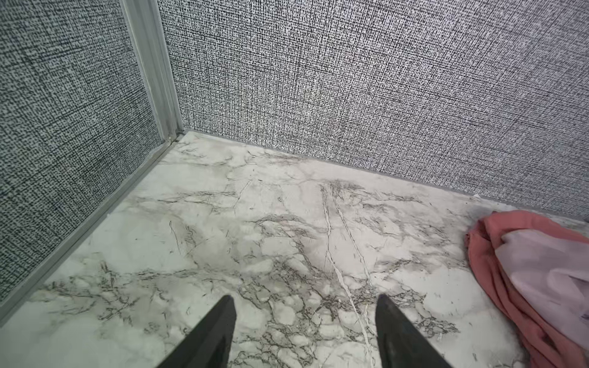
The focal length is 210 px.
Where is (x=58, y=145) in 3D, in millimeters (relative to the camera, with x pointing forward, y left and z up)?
(295, 350, 58)

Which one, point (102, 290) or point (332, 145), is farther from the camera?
point (332, 145)

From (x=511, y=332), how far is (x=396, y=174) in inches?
13.99

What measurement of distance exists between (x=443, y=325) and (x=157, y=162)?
561 mm

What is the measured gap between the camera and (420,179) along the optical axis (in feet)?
1.88

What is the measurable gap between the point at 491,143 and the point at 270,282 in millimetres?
598

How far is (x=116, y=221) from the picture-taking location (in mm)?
309

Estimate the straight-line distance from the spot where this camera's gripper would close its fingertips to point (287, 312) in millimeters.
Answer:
207

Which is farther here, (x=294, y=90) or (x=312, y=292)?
(x=294, y=90)

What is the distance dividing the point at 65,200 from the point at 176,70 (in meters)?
0.31

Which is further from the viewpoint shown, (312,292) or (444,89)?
(444,89)

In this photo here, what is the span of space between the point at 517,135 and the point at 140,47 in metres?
0.84

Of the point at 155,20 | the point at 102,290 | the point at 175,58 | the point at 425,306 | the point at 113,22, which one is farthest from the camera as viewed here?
the point at 175,58

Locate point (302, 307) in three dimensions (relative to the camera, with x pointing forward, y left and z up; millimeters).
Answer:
(281, 0, -152)

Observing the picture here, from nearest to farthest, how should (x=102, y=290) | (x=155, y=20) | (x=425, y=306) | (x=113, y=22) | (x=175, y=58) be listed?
(x=102, y=290) → (x=425, y=306) → (x=113, y=22) → (x=155, y=20) → (x=175, y=58)

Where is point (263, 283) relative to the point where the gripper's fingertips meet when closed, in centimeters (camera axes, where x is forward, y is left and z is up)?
(19.8, 5.4, -7.5)

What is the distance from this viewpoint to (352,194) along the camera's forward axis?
17.92 inches

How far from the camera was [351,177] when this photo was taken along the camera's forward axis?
0.50m

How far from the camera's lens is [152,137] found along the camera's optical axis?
47.4 cm

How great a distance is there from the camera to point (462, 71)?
0.41m

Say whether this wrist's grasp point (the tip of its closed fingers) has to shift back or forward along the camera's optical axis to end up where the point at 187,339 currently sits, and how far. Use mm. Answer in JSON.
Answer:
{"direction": "back", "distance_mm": 28}

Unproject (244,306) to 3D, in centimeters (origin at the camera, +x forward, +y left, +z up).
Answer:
(26.8, 7.5, -14.3)

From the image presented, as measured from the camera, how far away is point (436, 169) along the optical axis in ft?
1.83

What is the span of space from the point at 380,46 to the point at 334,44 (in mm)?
88

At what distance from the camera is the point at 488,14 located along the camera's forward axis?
35.2 cm

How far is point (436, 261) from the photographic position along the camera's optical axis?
14.93 inches

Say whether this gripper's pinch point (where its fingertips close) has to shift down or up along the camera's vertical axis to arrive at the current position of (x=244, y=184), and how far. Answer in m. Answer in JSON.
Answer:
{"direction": "up", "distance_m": 0.059}
